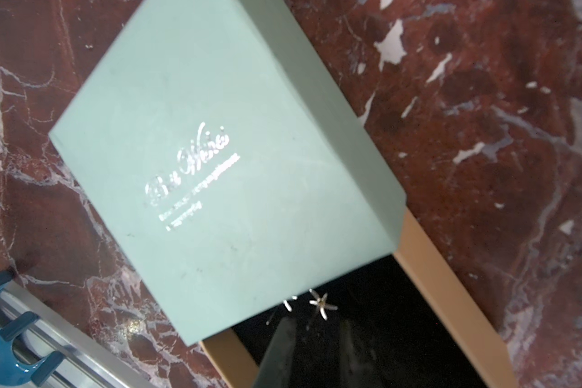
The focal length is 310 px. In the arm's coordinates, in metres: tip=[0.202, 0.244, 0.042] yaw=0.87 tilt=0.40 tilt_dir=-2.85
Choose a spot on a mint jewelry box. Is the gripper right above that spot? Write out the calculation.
Mint jewelry box: at (208, 136)
Spot straight below the gripper: (330, 301)
Offset right in the image ~ -0.032 m
Offset up in the image ~ 0.055 m
Image right, in the arm's axes = (cos(yaw), sin(yaw)) = (cos(0.87), sin(0.87)) = (0.645, 0.764)
Image up, in the arm's axes = (-sin(yaw), cos(yaw)) = (-0.764, 0.645)
Move = offset right * image right + offset up * image up = -0.032 * (0.645, 0.764) + 0.055 * (-0.764, 0.645) = (-0.063, 0.011) m
Goal = tip + move = (0.202, 0.244) + (-0.063, 0.011) = (0.139, 0.255) m
Distance to move = sqrt((-0.063)**2 + 0.011**2) = 0.064 m
Lined up (within 0.02 m)? 0.064 >= 0.02, so no
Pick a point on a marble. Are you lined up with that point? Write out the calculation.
Marble: at (532, 27)
Spot straight below the gripper: (330, 301)
Offset right in the image ~ 0.053 m
Offset up in the image ~ 0.085 m
Image right, in the arm's axes = (cos(yaw), sin(yaw)) = (cos(0.87), sin(0.87)) = (0.645, 0.764)
Image up, in the arm's axes = (-sin(yaw), cos(yaw)) = (-0.764, 0.645)
Move = offset right * image right + offset up * image up = 0.053 * (0.645, 0.764) + 0.085 * (-0.764, 0.645) = (-0.031, 0.095) m
Goal = tip + move = (0.202, 0.244) + (-0.031, 0.095) = (0.171, 0.339) m
Distance to move = sqrt((-0.031)**2 + 0.095**2) = 0.100 m
Lined up (within 0.02 m)? 0.100 >= 0.02, so no
